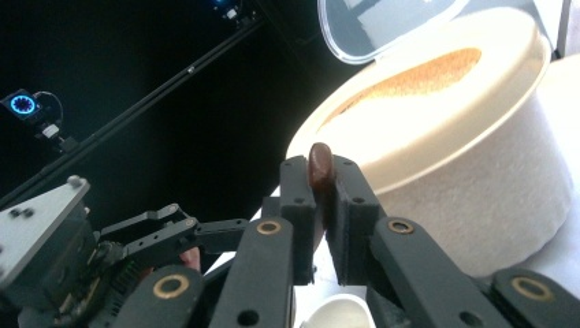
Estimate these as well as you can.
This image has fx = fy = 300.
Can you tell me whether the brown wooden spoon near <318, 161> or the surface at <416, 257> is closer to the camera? the surface at <416, 257>
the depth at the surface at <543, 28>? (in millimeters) ~1408 mm
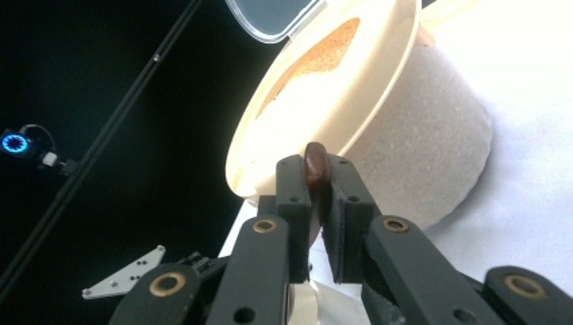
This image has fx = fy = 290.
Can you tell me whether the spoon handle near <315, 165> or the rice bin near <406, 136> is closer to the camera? the spoon handle
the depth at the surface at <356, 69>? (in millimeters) ~152 mm
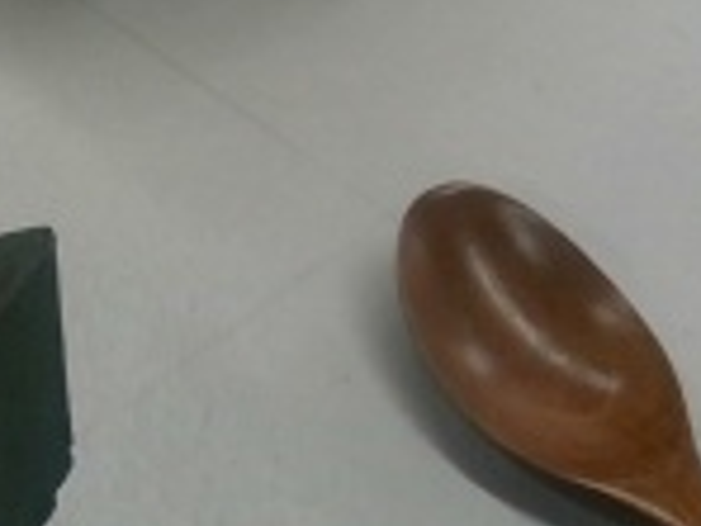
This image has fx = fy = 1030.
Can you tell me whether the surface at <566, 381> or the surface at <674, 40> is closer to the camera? the surface at <566, 381>
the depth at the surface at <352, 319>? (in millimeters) ~200 mm
